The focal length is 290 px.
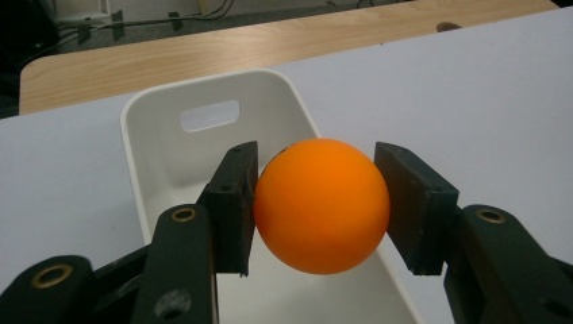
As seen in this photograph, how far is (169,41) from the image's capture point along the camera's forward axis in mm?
364

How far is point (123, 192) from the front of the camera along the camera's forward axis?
23.9 centimetres

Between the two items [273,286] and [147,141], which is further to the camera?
[273,286]

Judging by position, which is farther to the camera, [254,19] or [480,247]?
[254,19]

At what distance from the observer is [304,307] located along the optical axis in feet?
0.682

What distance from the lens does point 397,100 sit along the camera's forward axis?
324mm

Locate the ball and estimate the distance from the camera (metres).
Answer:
(322, 205), 0.079 metres

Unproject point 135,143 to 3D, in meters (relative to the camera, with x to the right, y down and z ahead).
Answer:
(-0.082, -0.010, 0.159)

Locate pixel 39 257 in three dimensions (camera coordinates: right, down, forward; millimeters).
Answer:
(-178, 69, 210)

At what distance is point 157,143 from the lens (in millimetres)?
193

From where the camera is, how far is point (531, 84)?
0.361m

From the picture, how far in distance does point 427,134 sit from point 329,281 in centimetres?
18.6

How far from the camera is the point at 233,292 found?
0.209 meters

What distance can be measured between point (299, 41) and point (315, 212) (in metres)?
0.361

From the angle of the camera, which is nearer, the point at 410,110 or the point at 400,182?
the point at 400,182

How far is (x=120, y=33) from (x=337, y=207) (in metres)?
1.689

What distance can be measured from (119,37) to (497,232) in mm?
1696

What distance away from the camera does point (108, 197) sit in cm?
23.6
